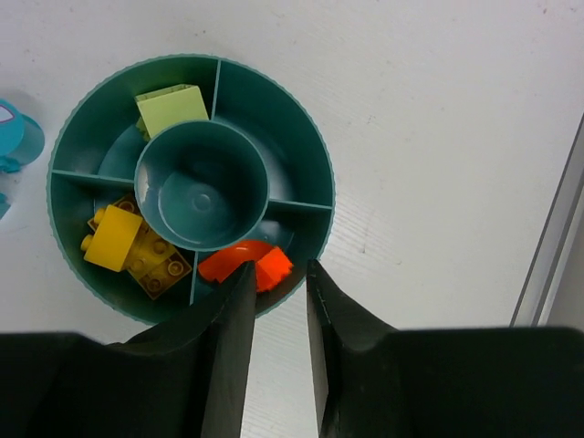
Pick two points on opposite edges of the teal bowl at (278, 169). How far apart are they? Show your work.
Physical size ≈ 14.7 cm
Opposite edges: (47, 199), (333, 174)
Size in the image = sqrt((333 - 47)^2 + (199 - 174)^2) = 287 px
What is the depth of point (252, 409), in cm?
28.7
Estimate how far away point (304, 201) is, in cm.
25.0
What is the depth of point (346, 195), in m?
0.316
